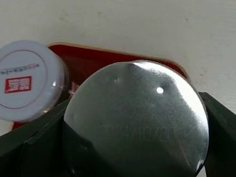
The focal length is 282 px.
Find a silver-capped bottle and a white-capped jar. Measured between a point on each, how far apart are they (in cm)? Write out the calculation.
Silver-capped bottle: at (135, 129), depth ≈ 10.5 cm
White-capped jar: at (24, 79), depth ≈ 20.4 cm
Offset in the image plane ≈ 8.7 cm
Depth offset = 20.4 − 10.5 = 9.9 cm
Straight-line distance = √(offset in the image plane² + depth offset²) = √(8.7² + 9.9²) = 13.2 cm
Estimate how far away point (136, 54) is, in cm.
30.3
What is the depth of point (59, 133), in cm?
10.8
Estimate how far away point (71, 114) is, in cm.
10.8
